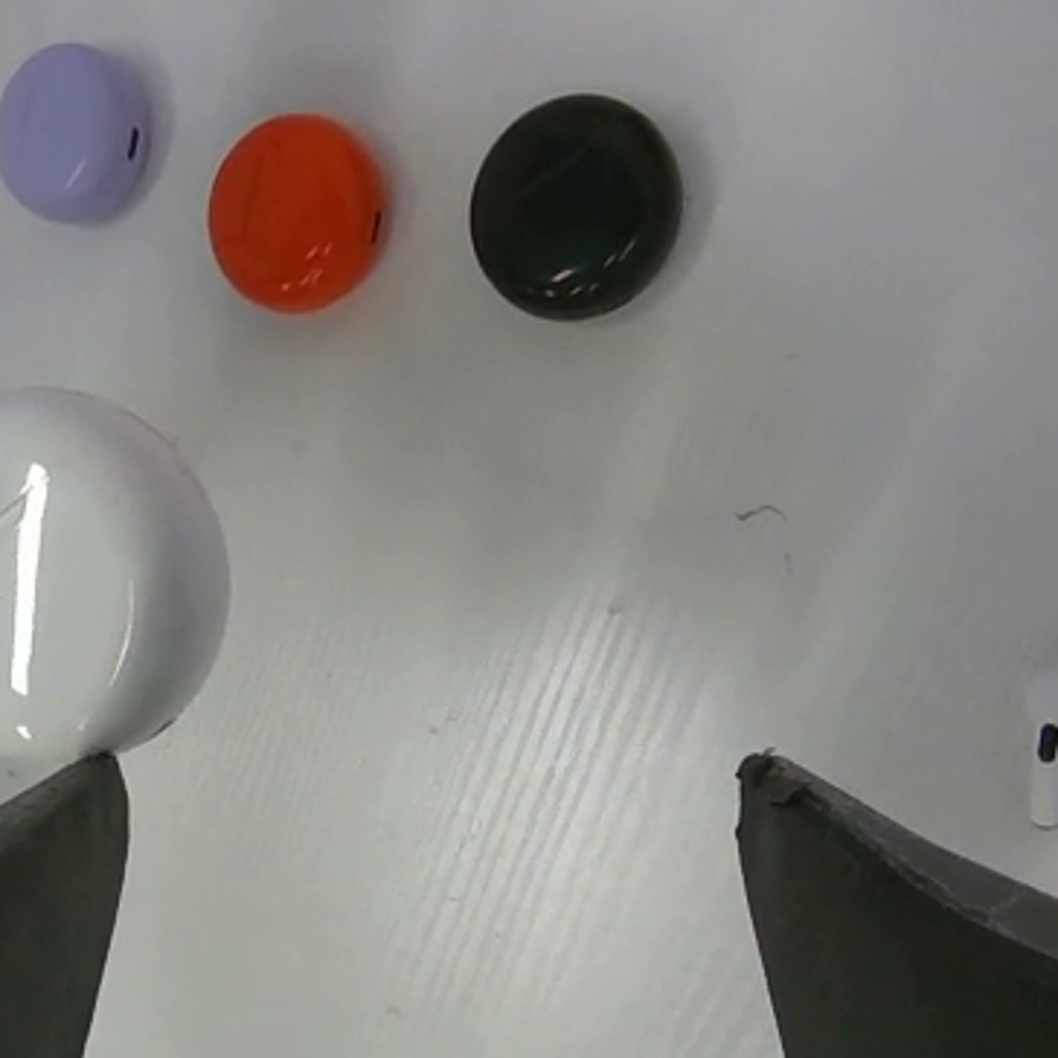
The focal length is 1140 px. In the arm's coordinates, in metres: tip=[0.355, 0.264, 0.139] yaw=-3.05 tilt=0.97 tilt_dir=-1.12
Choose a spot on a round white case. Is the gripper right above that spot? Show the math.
Round white case: pixel (53, 606)
Spot straight below the gripper: (684, 723)
Error right in the picture: about -0.034 m
Error up in the picture: about 0.022 m
Picture right, in the arm's axes = (cos(yaw), sin(yaw)) = (cos(-3.05), sin(-3.05)) = (-0.996, -0.091)
Picture up, in the arm's axes = (-sin(yaw), cos(yaw)) = (0.091, -0.996)
Move = error right * picture right + error up * picture up = -0.034 * (-0.996, -0.091) + 0.022 * (0.091, -0.996) = (0.036, -0.019) m
New position = tip + move = (0.355, 0.264) + (0.036, -0.019) = (0.391, 0.245) m
Distance to move = sqrt(0.036^2 + (-0.019)^2) = 0.041 m
Lined up (within 0.02 m)? 0.041 >= 0.02, so no
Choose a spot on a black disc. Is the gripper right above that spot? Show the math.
Black disc: pixel (576, 210)
Spot straight below the gripper: (684, 723)
Error right in the picture: about -0.019 m
Error up in the picture: about 0.113 m
Picture right, in the arm's axes = (cos(yaw), sin(yaw)) = (cos(-3.05), sin(-3.05)) = (-0.996, -0.091)
Picture up, in the arm's axes = (-sin(yaw), cos(yaw)) = (0.091, -0.996)
Move = error right * picture right + error up * picture up = -0.019 * (-0.996, -0.091) + 0.113 * (0.091, -0.996) = (0.029, -0.111) m
New position = tip + move = (0.355, 0.264) + (0.029, -0.111) = (0.384, 0.153) m
Distance to move = sqrt(0.029^2 + (-0.111)^2) = 0.115 m
Lined up (within 0.02 m)? 0.115 >= 0.02, so no
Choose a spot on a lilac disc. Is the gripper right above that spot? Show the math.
Lilac disc: pixel (74, 132)
Spot straight below the gripper: (684, 723)
Error right in the picture: about -0.166 m
Error up in the picture: about 0.160 m
Picture right, in the arm's axes = (cos(yaw), sin(yaw)) = (cos(-3.05), sin(-3.05)) = (-0.996, -0.091)
Picture up, in the arm's axes = (-sin(yaw), cos(yaw)) = (0.091, -0.996)
Move = error right * picture right + error up * picture up = -0.166 * (-0.996, -0.091) + 0.160 * (0.091, -0.996) = (0.180, -0.144) m
New position = tip + move = (0.355, 0.264) + (0.180, -0.144) = (0.535, 0.120) m
Distance to move = sqrt(0.180^2 + (-0.144)^2) = 0.231 m
Lined up (within 0.02 m)? 0.231 >= 0.02, so no
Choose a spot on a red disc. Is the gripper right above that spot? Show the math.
Red disc: pixel (303, 213)
Spot straight below the gripper: (684, 723)
Error right in the picture: about -0.090 m
Error up in the picture: about 0.125 m
Picture right, in the arm's axes = (cos(yaw), sin(yaw)) = (cos(-3.05), sin(-3.05)) = (-0.996, -0.091)
Picture up, in the arm's axes = (-sin(yaw), cos(yaw)) = (0.091, -0.996)
Move = error right * picture right + error up * picture up = -0.090 * (-0.996, -0.091) + 0.125 * (0.091, -0.996) = (0.101, -0.116) m
New position = tip + move = (0.355, 0.264) + (0.101, -0.116) = (0.456, 0.148) m
Distance to move = sqrt(0.101^2 + (-0.116)^2) = 0.154 m
Lined up (within 0.02 m)? 0.154 >= 0.02, so no
